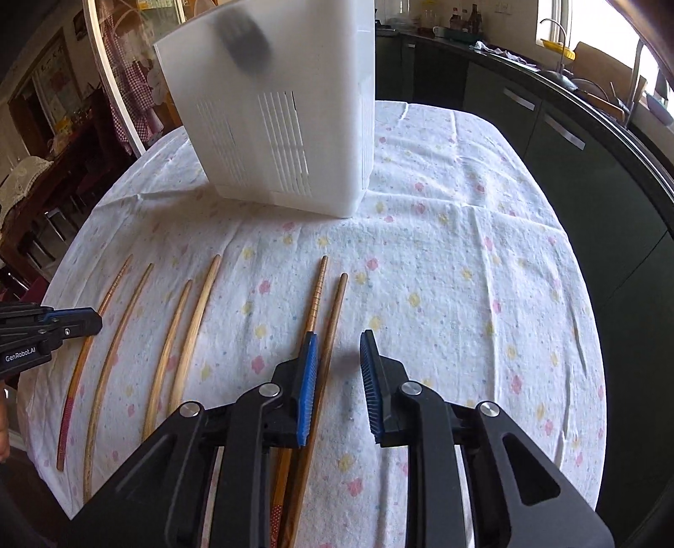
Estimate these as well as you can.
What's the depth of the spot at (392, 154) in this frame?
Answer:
From the lens, the spot at (392, 154) is about 233 mm away.
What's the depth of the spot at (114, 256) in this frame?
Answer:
From the lens, the spot at (114, 256) is about 193 mm away.
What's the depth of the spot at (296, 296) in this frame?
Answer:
From the lens, the spot at (296, 296) is about 153 mm away.
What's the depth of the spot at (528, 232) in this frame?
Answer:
From the lens, the spot at (528, 232) is about 167 mm away.
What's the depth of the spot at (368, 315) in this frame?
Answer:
From the lens, the spot at (368, 315) is about 143 mm away.
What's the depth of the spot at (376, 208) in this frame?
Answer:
From the lens, the spot at (376, 208) is about 189 mm away.
